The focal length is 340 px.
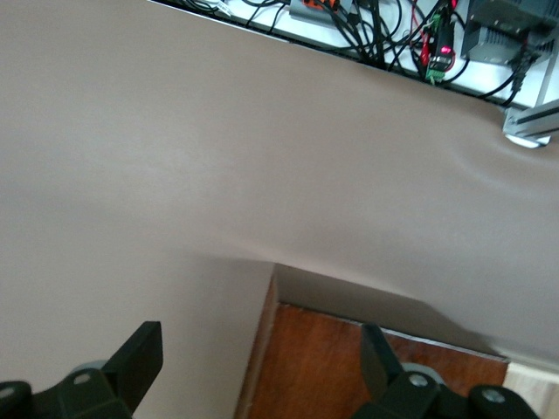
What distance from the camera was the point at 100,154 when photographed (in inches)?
21.49

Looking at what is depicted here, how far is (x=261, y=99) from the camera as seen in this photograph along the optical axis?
55.1 cm

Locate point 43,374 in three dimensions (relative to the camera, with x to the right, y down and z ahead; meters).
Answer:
(-0.395, 0.268, 0.555)

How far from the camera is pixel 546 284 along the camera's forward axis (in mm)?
575

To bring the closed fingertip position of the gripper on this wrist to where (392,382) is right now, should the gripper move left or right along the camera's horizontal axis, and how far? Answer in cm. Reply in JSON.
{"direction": "right", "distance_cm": 4.6}

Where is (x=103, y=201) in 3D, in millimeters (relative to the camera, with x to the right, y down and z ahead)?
(-291, -20, 549)

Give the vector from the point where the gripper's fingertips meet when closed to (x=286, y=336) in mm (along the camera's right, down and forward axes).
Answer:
(15, 65, 184)

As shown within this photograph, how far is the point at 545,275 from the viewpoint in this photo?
0.575m

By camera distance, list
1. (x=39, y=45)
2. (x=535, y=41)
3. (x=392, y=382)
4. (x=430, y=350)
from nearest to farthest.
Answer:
(x=392, y=382) < (x=430, y=350) < (x=535, y=41) < (x=39, y=45)

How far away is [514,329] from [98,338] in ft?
2.307

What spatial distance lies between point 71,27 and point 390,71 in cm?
52.2

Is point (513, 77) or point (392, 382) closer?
point (392, 382)

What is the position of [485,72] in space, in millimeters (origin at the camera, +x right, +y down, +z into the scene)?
(338, -234, 559)

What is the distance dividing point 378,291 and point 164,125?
1.448 feet

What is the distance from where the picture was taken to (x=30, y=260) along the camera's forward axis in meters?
0.549

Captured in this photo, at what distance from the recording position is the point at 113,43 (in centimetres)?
54.0

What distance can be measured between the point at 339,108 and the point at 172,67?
27.9 centimetres

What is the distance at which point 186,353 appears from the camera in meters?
0.561

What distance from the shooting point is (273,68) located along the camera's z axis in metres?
0.549

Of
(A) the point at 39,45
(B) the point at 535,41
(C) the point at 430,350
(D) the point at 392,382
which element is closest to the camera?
(D) the point at 392,382

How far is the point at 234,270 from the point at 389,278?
0.851ft

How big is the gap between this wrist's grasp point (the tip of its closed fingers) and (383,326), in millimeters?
233

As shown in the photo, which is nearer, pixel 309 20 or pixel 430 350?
pixel 430 350

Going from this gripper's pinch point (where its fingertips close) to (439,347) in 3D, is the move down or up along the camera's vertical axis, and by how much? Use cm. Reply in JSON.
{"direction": "down", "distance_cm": 7.9}

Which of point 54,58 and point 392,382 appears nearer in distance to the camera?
point 392,382

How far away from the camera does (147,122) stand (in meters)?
0.546

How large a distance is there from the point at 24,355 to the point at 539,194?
90.1 cm
